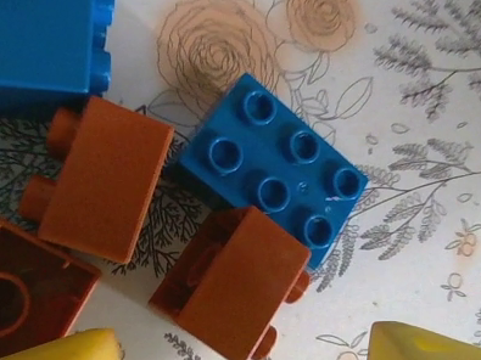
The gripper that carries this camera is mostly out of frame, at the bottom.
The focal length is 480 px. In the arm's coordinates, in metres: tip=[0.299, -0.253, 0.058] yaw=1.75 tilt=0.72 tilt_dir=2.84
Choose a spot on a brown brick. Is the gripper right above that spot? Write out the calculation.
Brown brick: pixel (231, 282)
Spot straight below the gripper: (226, 341)
Gap right in the image ≈ 0.002 m
Gap up in the image ≈ 0.012 m
Image right, in the arm's axes = (cos(yaw), sin(yaw)) = (cos(1.75), sin(1.75)) = (-0.178, 0.984)
Image up, in the arm's axes = (-sin(yaw), cos(yaw)) = (-0.984, -0.178)
Move = gap right × image right + gap up × image up = 0.002 × (-0.178, 0.984) + 0.012 × (-0.984, -0.178) = (-0.012, 0.000) m
New position = tip + move = (0.299, -0.253) + (-0.012, 0.000) = (0.287, -0.253) m
Distance to move = √((-0.012)² + 0.000²) = 0.012 m
Lined up (within 0.02 m)? 0.012 < 0.02, so yes
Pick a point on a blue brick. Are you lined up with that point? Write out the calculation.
Blue brick: pixel (274, 163)
Spot straight below the gripper: (226, 341)
Gap right in the image ≈ 0.018 m
Gap up in the image ≈ 0.042 m
Image right, in the arm's axes = (cos(yaw), sin(yaw)) = (cos(1.75), sin(1.75)) = (-0.178, 0.984)
Image up, in the arm's axes = (-sin(yaw), cos(yaw)) = (-0.984, -0.178)
Move = gap right × image right + gap up × image up = 0.018 × (-0.178, 0.984) + 0.042 × (-0.984, -0.178) = (-0.045, 0.010) m
New position = tip + move = (0.299, -0.253) + (-0.045, 0.010) = (0.254, -0.243) m
Distance to move = √((-0.045)² + 0.010²) = 0.046 m
Lined up (within 0.02 m)? 0.046 ≥ 0.02, so no
